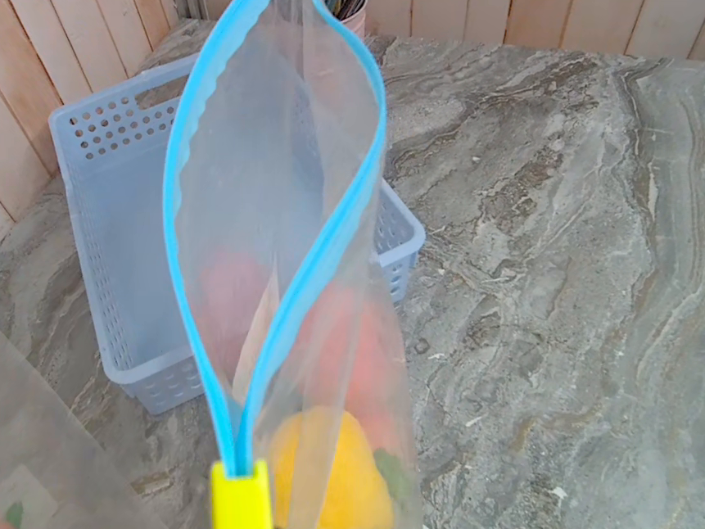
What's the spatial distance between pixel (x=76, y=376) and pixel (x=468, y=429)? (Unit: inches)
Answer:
roughly 13 inches
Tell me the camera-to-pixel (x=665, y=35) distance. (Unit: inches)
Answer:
roughly 27 inches
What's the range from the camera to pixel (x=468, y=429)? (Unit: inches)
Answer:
roughly 17 inches
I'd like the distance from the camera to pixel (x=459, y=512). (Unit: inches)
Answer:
roughly 15 inches
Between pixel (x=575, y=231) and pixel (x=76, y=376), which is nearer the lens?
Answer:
pixel (x=76, y=376)
